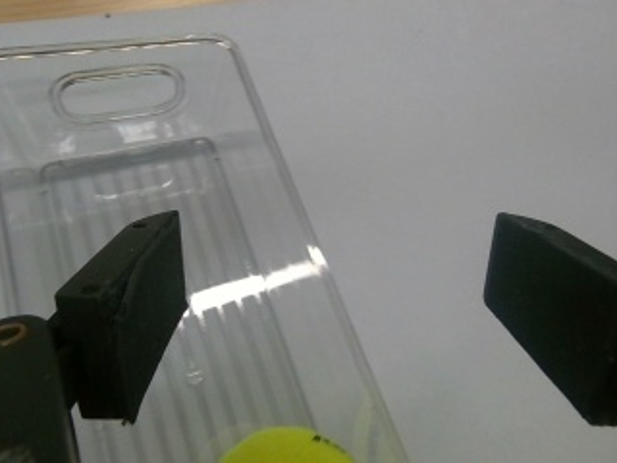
In the real scene, the surface at column 47, row 201 and the surface at column 330, row 365 are separated by 16.7 centimetres, point to point.
The distance from the camera to the surface at column 47, row 201 comes out to 20.6 centimetres.
By my estimate, the surface at column 319, row 299 is 22.7 centimetres from the camera.
The depth of the surface at column 405, row 282 exceeds that of the surface at column 348, row 394 by 3.4 centimetres.
The surface at column 330, row 365 lies at roughly 21.5 centimetres from the camera.
Of the surface at column 282, row 112 and the surface at column 280, row 253, nearest the camera position is the surface at column 280, row 253.
The distance from the surface at column 280, row 253 to the surface at column 405, row 282 is 7.5 centimetres.
